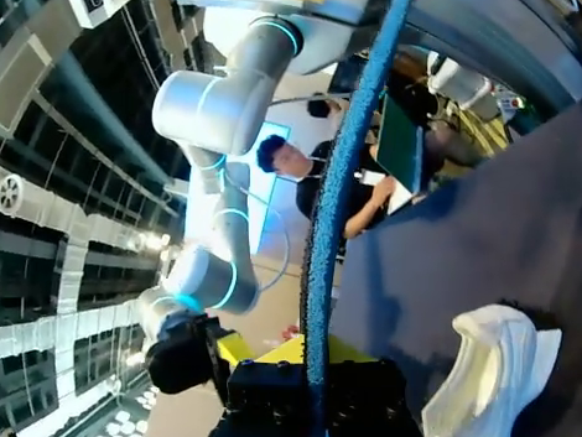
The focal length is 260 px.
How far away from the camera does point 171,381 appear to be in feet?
0.834

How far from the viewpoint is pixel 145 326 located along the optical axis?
0.391 meters

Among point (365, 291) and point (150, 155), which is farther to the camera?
point (150, 155)

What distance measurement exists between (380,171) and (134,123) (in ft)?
16.541

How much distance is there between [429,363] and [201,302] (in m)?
0.414

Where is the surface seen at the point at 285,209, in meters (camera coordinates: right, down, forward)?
(-0.050, -0.077, 2.342)

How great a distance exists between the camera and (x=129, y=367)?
17.115 ft

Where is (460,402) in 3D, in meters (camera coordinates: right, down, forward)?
(0.173, 0.193, 0.180)

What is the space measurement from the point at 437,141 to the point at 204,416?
2.926 metres

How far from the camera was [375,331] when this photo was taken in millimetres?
582

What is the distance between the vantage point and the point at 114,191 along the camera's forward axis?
4.594 metres

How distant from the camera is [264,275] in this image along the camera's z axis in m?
2.340

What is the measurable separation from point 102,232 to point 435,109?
542.8cm

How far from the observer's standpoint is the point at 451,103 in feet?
5.785

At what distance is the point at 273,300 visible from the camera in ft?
7.632

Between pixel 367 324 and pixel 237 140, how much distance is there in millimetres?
563

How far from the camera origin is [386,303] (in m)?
0.573

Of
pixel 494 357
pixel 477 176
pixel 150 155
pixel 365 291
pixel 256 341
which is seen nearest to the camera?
pixel 494 357

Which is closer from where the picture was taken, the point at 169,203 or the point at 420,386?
the point at 420,386

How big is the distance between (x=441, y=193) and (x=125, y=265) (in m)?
6.361

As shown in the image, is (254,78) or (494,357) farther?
(254,78)

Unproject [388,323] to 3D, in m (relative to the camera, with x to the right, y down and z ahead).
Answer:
(0.219, 0.240, 0.534)

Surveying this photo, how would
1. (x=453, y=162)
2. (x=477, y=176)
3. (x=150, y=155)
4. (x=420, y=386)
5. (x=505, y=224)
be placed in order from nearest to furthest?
(x=505, y=224), (x=420, y=386), (x=477, y=176), (x=453, y=162), (x=150, y=155)
